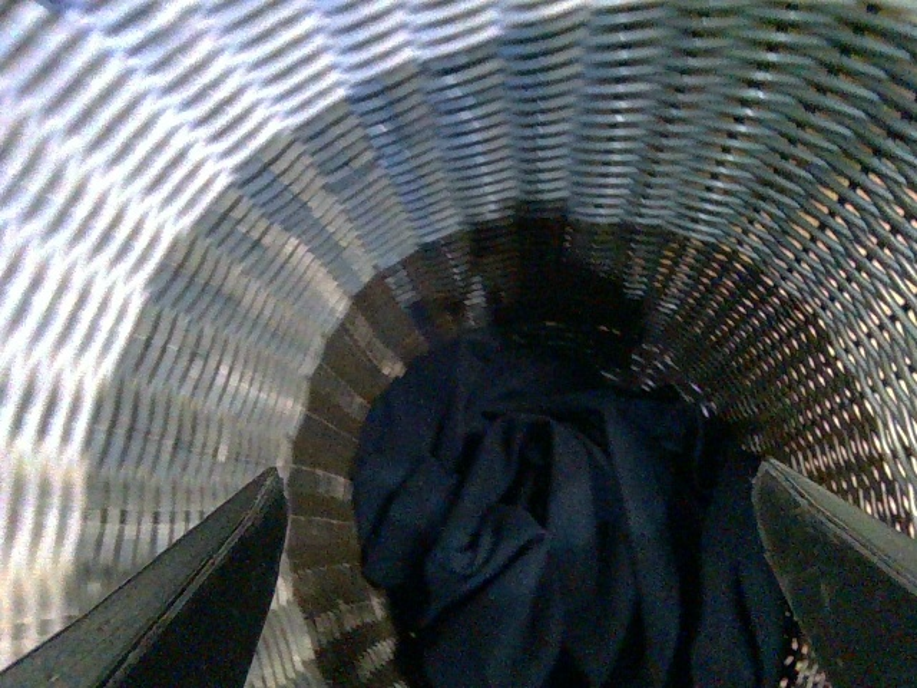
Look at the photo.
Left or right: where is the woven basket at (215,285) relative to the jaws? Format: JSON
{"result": "left"}

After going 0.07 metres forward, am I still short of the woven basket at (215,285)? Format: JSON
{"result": true}

